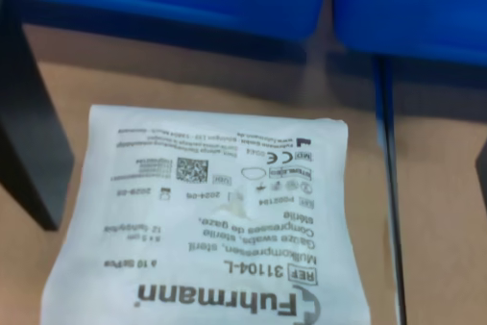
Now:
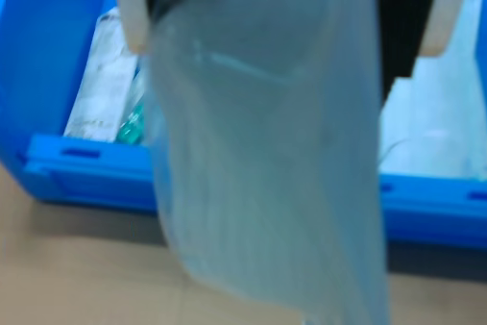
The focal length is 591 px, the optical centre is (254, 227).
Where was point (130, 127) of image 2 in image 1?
out of view
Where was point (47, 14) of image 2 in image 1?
out of view
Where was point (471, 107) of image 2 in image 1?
out of view
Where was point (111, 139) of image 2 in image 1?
out of view
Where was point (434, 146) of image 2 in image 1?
out of view
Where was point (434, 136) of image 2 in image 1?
out of view
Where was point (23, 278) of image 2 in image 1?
out of view
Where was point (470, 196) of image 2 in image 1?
out of view
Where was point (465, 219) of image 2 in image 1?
out of view
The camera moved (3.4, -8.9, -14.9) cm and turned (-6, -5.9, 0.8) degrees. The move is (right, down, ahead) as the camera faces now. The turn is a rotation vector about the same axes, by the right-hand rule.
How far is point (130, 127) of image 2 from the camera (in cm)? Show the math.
Same point in image 1: out of view, so can't triangulate
Depth by eye ≈ 35.8 cm
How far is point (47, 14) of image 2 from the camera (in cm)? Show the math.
Same point in image 1: out of view, so can't triangulate
Depth by eye ≈ 33.4 cm
